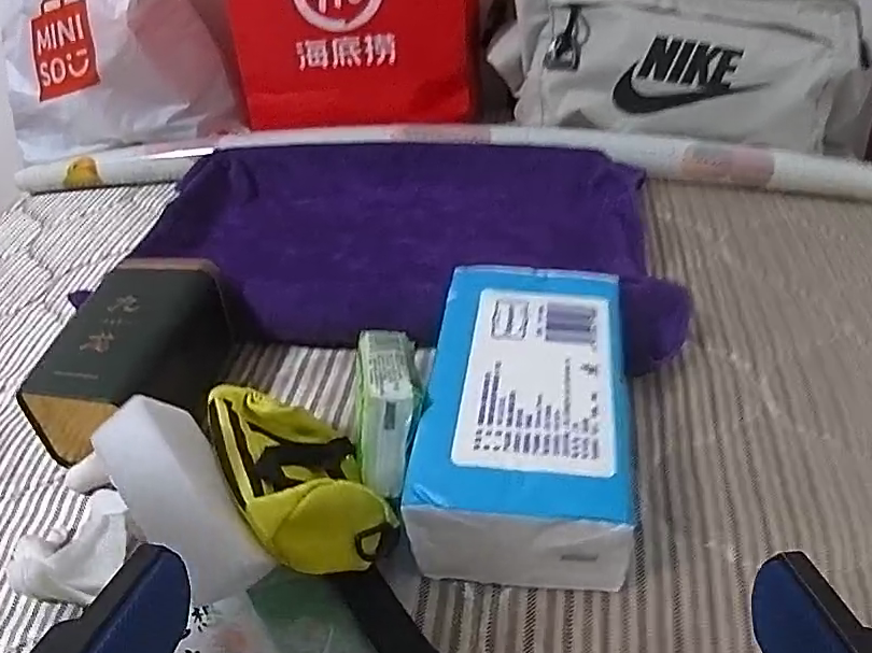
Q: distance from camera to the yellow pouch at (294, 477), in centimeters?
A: Approximately 27.1 centimeters
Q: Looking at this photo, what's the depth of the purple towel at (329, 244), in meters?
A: Approximately 0.474 meters
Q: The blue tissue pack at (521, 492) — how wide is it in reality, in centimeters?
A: Approximately 8.7 centimeters
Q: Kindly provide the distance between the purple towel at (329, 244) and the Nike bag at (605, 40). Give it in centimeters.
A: Approximately 29.5 centimeters
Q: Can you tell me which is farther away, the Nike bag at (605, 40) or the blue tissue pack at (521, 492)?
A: The Nike bag
